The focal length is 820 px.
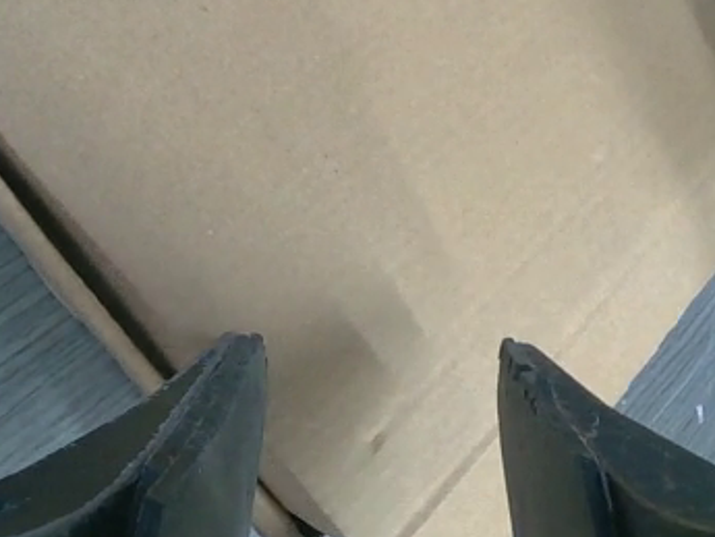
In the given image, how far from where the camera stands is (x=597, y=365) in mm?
194

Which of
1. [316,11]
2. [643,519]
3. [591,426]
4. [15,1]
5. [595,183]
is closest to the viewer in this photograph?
[643,519]

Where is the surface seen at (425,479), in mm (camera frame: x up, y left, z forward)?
(-44, -14, 169)

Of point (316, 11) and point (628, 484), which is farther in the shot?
point (316, 11)

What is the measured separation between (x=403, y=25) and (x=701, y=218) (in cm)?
9.9

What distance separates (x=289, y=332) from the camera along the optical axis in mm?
160

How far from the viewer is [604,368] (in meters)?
0.196

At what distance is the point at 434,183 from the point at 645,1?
0.089 m

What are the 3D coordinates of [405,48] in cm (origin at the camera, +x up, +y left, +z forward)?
(4.9, -1.1, 18.0)

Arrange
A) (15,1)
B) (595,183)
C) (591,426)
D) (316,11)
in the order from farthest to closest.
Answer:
(595,183)
(316,11)
(15,1)
(591,426)

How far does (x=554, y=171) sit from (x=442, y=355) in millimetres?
55

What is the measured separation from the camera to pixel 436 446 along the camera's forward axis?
172 millimetres

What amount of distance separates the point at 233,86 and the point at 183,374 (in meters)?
0.066

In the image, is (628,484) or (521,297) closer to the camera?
(628,484)

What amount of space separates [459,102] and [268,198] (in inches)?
2.06

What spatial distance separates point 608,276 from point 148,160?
113mm

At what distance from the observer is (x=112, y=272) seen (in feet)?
0.489

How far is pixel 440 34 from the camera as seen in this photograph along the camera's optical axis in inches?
7.26

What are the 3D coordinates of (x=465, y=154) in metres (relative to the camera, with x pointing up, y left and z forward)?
(0.026, -0.025, 0.183)

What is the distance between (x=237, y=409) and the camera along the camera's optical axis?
0.120m

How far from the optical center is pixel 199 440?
9.8 cm

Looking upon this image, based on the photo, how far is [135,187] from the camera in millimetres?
151

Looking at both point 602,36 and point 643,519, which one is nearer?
point 643,519
